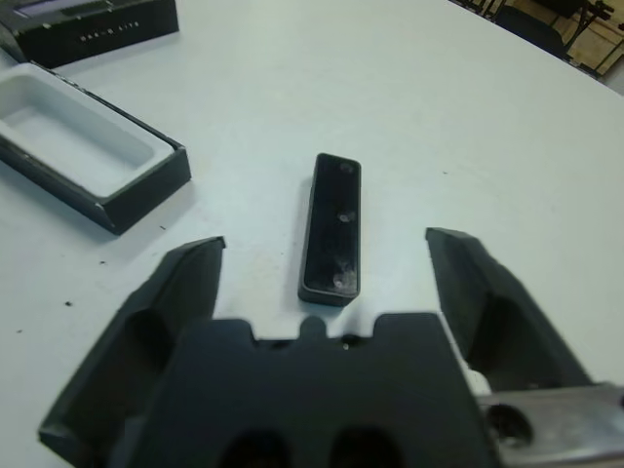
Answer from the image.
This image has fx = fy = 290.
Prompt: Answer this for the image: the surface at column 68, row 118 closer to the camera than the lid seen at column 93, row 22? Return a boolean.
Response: true

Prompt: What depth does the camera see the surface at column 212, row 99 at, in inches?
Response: The surface at column 212, row 99 sits about 7.7 in away.

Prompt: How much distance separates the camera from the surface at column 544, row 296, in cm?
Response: Close to 16.9 cm.

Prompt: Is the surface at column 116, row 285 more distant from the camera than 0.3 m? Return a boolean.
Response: false

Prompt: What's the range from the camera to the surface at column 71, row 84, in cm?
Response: Somewhere near 14.2 cm.

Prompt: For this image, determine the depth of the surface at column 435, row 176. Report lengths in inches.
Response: 8.2 in or so.

